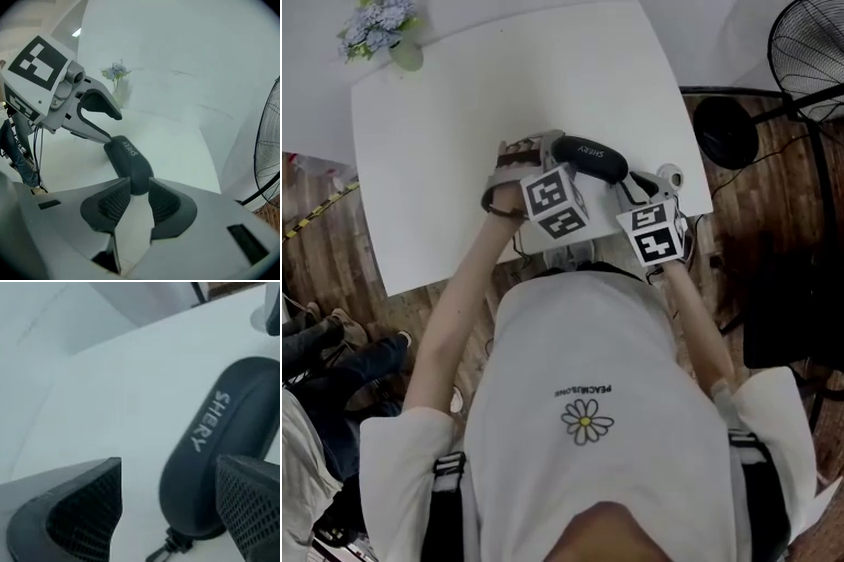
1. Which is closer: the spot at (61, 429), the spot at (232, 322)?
The spot at (232, 322) sits closer.
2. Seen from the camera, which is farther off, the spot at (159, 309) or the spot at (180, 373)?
The spot at (159, 309), I'd say.
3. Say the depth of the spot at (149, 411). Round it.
Looks like 26 centimeters.
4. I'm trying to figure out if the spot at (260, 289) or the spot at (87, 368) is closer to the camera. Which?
The spot at (260, 289) is closest.
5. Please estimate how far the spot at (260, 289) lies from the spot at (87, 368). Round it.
I get 38 centimeters.
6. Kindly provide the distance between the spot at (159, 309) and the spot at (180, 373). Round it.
That's roughly 88 centimeters.
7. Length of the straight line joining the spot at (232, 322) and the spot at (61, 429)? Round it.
roughly 35 centimeters
